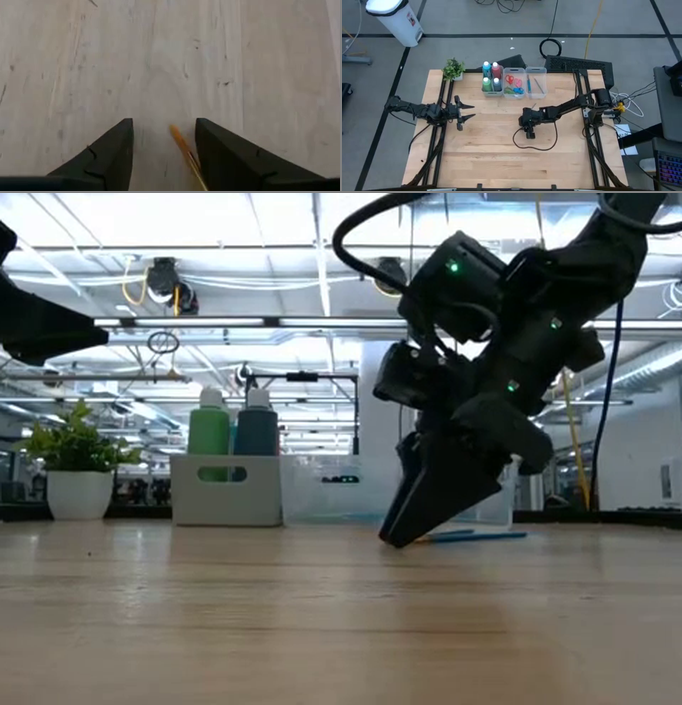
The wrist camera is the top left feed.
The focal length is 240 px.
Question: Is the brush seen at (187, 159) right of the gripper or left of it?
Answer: Going by the photo, right.

